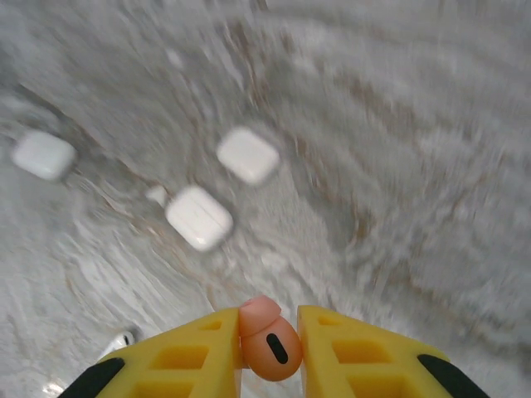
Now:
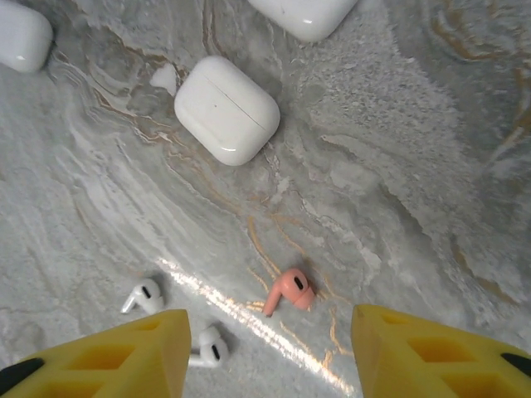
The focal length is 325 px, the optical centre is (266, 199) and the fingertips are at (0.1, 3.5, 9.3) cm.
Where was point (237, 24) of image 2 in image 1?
[209, 170]
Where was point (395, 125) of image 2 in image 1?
[297, 233]
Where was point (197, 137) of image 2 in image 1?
[180, 231]
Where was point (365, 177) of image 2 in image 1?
[281, 260]
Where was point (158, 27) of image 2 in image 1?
[156, 164]
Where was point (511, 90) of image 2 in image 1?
[350, 218]
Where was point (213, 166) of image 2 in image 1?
[186, 252]
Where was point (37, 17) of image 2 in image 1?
[69, 147]
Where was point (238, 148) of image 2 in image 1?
[207, 240]
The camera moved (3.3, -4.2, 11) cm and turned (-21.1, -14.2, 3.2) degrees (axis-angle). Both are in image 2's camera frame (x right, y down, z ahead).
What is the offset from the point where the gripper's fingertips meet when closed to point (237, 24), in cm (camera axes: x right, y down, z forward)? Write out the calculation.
Same point in image 1: (209, 170)
Lens distortion: small
Without the rotation = (209, 170) rotated by (21.1, 14.2, -3.2) degrees = (284, 41)
Shift in x = 284 - 237 = 47 px
Pixels from centre = 284 - 266 = 18 px
Depth = (focal length * move right - pixels from centre * move ahead) / shift = (325 * 3.3 - 18 * 11) / 47 = (1072.5 - 198) / 47 = 874.5 / 47 = 18.6 cm
Right of the camera = (x - centre x) * depth / focal length = (237 - 266) * 18.6 / 325 = -1.7 cm
Down from the camera = (y - centre y) * depth / focal length = (24 - 199) * 18.6 / 325 = -10.0 cm
From the fingertips = (right, down, depth) - fingertips = (-1.7, -10.0, 18.6) - (0.1, 3.5, 9.3) = (-1.8, -13.5, 9.3) cm
Between the fingers? no
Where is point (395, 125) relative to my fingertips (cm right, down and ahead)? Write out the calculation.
Same point in image 1: (297, 233)
Lens distortion: small, but the point shifts too little to triangulate reliably
Depth ~ 16.2 cm
Right of the camera = (x - centre x) * depth / focal length = (395 - 266) * 16.2 / 325 = 6.4 cm
Down from the camera = (y - centre y) * depth / focal length = (125 - 199) * 16.2 / 325 = -3.7 cm
From the fingertips = (right, down, depth) - fingertips = (6.4, -3.7, 16.2) - (0.1, 3.5, 9.3) = (6.3, -7.2, 6.9) cm
Between the fingers? no
